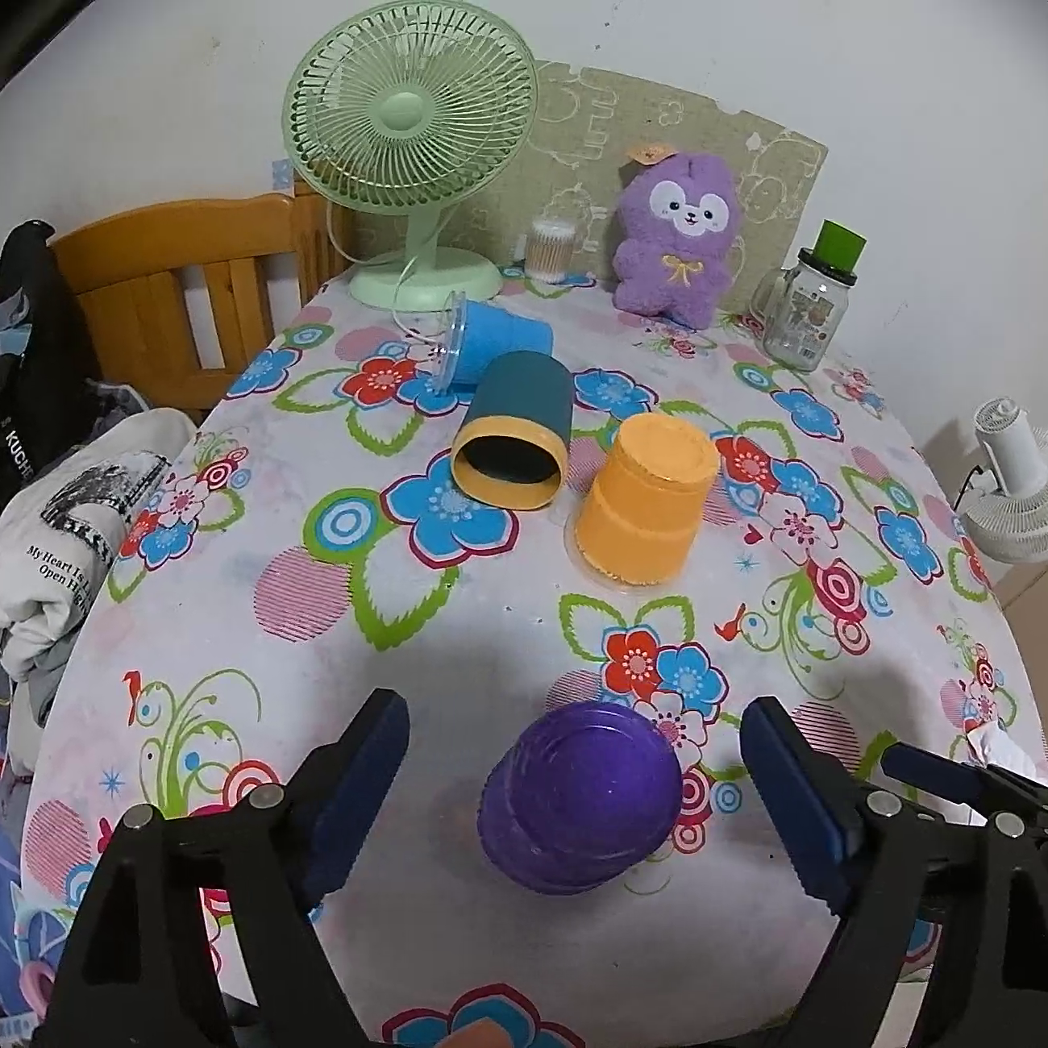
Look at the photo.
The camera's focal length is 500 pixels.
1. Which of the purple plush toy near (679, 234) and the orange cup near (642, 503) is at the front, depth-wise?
Closer: the orange cup
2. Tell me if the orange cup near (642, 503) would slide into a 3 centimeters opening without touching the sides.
no
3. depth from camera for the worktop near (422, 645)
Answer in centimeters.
Somewhere near 23.2 centimeters.
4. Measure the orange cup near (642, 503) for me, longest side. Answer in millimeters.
91 millimeters.
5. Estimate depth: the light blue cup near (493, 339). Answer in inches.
The depth is 12.6 inches.
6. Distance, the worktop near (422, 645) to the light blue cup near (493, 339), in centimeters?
21.5 centimeters
